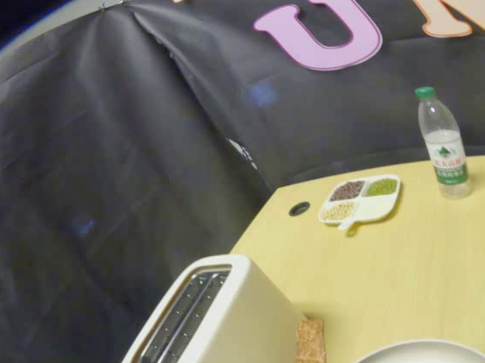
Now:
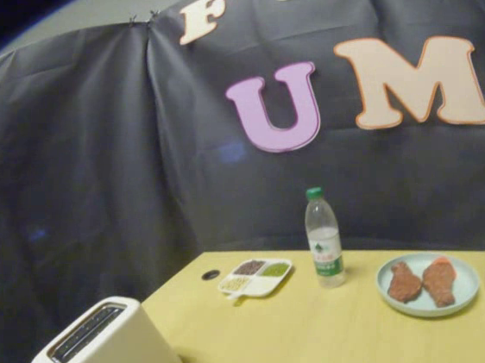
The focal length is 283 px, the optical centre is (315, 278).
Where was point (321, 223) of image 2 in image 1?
[438, 126]
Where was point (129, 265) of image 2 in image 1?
[195, 222]
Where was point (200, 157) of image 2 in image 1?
[246, 91]
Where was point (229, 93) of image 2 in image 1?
[259, 25]
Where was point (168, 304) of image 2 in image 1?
[260, 254]
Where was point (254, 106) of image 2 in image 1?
[294, 31]
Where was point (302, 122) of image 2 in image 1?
[359, 37]
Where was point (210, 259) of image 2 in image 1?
[290, 193]
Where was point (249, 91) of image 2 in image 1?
[283, 19]
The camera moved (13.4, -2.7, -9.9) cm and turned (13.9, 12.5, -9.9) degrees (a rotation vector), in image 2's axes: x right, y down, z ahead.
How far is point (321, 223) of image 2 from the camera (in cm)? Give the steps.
Same point in image 1: (438, 126)
Lens distortion: too large to triangulate
Depth by eye ~ 53.7 cm
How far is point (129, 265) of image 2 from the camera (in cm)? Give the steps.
Same point in image 1: (195, 222)
Lens distortion: too large to triangulate
Depth by eye ~ 81.0 cm
